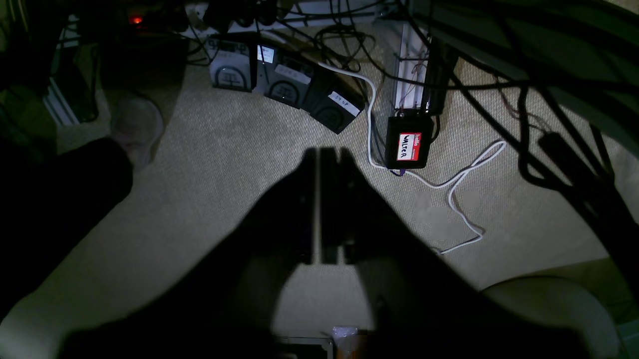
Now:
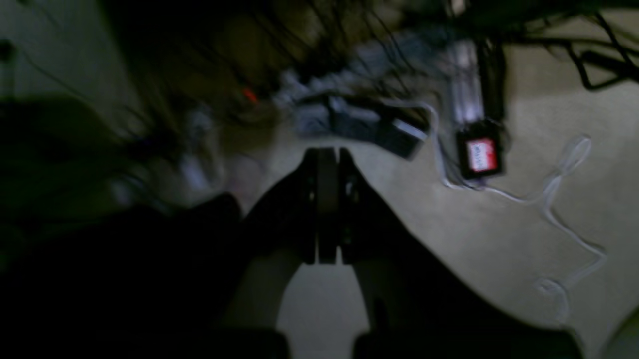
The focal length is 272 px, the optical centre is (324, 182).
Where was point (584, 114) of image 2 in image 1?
[509, 118]
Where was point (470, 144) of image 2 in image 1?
[401, 135]
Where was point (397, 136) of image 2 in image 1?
[327, 104]
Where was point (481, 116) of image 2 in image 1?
[418, 105]
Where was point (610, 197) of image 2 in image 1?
[503, 193]
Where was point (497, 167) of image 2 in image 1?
[420, 160]
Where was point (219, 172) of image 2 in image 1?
[102, 107]
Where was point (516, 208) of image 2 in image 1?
[426, 191]
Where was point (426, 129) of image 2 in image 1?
[361, 104]
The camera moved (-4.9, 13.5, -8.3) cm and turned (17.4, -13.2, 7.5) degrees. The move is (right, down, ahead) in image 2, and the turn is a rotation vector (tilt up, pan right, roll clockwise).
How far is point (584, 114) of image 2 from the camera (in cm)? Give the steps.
Match in image 1: (509, 118)
Lens distortion: small
Without the rotation = (509, 118) rotated by (-17.4, 13.2, -7.5) degrees = (601, 166)
Parallax in y = 166 - 114 = 52 px
Pixels from centre = 166 - 182 = -16 px
Depth = (focal length * move down - pixels from centre * move ahead) / parallax = (272 * 13.5 - (-16) * (-8.3)) / 52 = (3672 - 132.8) / 52 = 3539.2 / 52 = 68.1 cm
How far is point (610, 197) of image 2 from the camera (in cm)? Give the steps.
Match in image 1: (503, 193)
Lens distortion: small
Without the rotation = (503, 193) rotated by (-17.4, 13.2, -7.5) degrees = (631, 256)
Parallax in y = 256 - 197 = 59 px
Pixels from centre = 256 - 182 = 74 px
Depth = (focal length * move down - pixels from centre * move ahead) / parallax = (272 * 13.5 - 74 * (-8.3)) / 59 = (3672 - (-614.2)) / 59 = 4286.2 / 59 = 72.6 cm
